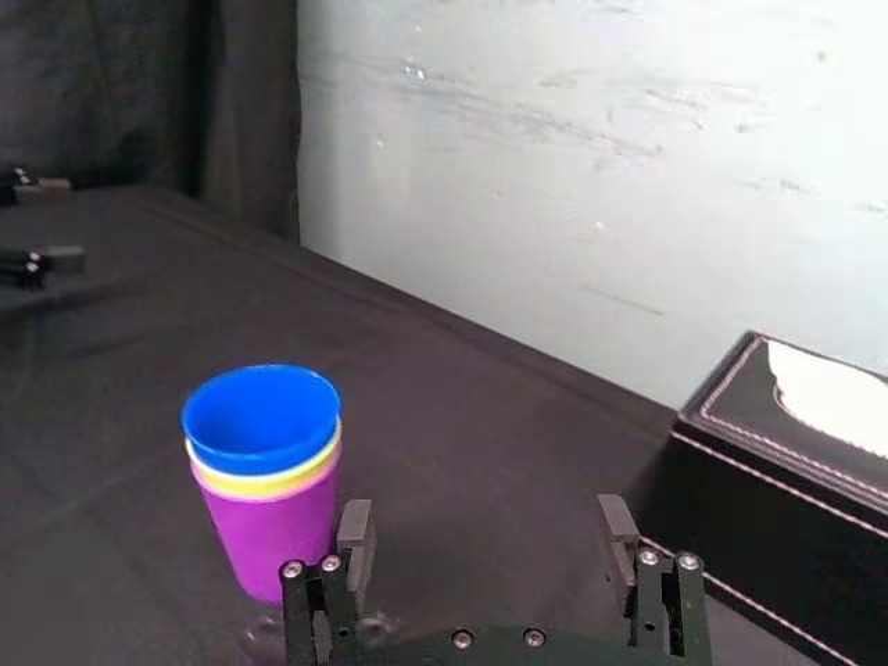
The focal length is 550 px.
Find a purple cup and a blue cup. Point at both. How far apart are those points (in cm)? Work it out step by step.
Purple cup: pixel (267, 533), depth ≈ 22.6 cm
Blue cup: pixel (257, 419), depth ≈ 25.8 cm
Difference across the image ≈ 4.6 cm
Depth difference = 25.8 − 22.6 = 3.2 cm
Straight-line distance = √(difference across the image² + depth difference²) = √(4.6² + 3.2²) = 5.6 cm
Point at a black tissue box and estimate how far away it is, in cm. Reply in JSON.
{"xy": [759, 489], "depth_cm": 24.6}
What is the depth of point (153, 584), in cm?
26.8
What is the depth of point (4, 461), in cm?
33.0
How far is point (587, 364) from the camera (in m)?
0.766
